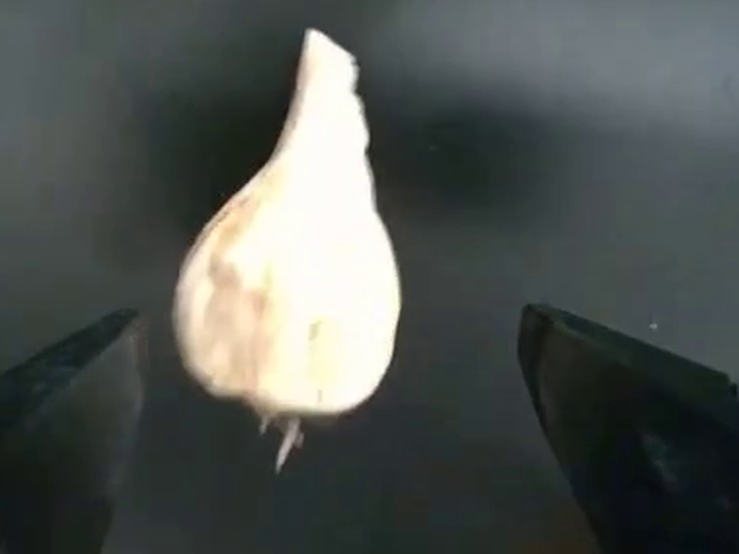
the white garlic bulb at [293, 293] up/down offset (gripper frame) - Up: 0.6 centimeters.
the white garlic bulb at [293, 293] depth - 10.9 centimeters.
sideways offset of the white garlic bulb at [293, 293] from fingertips - Left: 0.9 centimeters.
